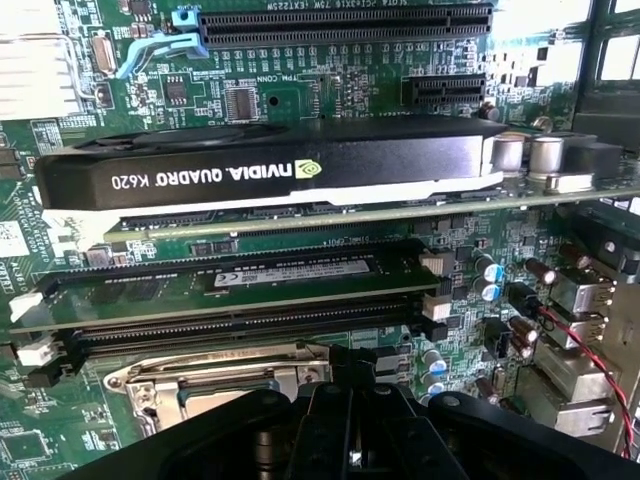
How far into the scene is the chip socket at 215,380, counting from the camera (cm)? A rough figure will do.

17 cm

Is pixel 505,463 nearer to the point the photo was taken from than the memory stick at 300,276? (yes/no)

yes

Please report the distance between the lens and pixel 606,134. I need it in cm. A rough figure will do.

12 cm

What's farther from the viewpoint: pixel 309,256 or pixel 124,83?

pixel 309,256

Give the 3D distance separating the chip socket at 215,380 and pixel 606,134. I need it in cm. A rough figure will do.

17 cm

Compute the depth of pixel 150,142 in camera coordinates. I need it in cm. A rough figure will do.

8 cm

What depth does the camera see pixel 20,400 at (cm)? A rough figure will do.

16 cm

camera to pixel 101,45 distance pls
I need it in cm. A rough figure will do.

12 cm

